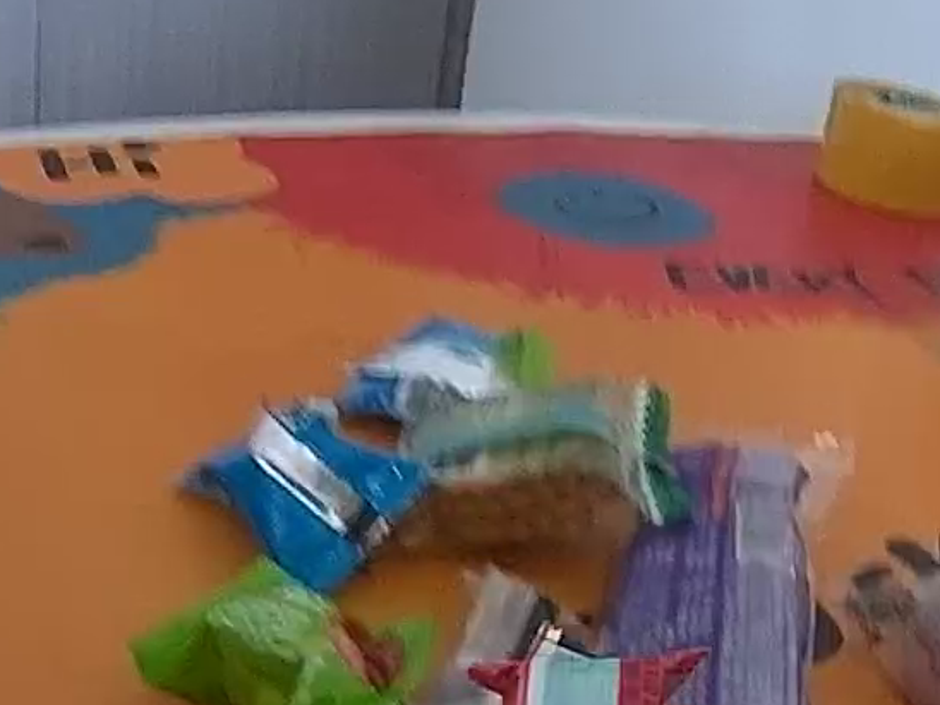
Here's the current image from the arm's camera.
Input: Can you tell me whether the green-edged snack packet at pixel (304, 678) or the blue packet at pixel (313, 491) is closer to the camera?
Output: The green-edged snack packet is closer.
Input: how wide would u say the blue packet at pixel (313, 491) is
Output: It's about 3.9 cm across.
